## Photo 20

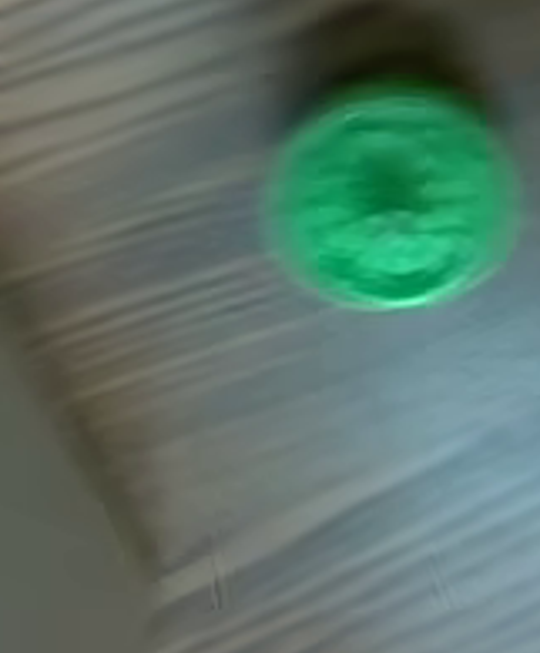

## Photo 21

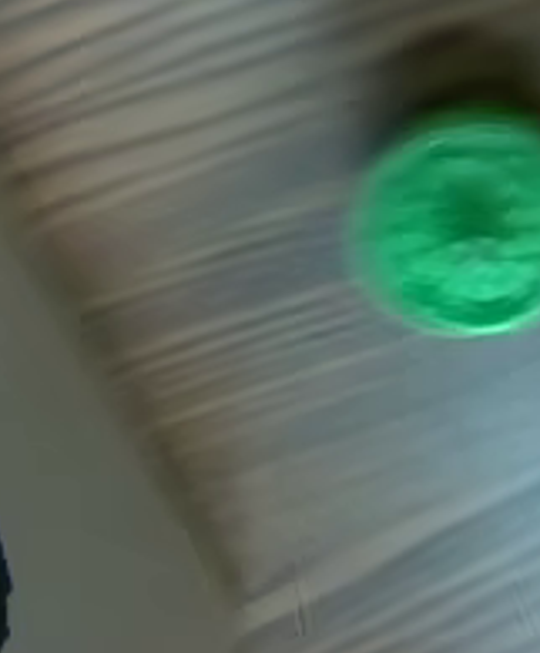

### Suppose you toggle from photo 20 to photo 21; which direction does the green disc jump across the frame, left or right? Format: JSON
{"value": "right"}

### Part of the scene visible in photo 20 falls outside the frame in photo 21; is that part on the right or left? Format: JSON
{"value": "right"}

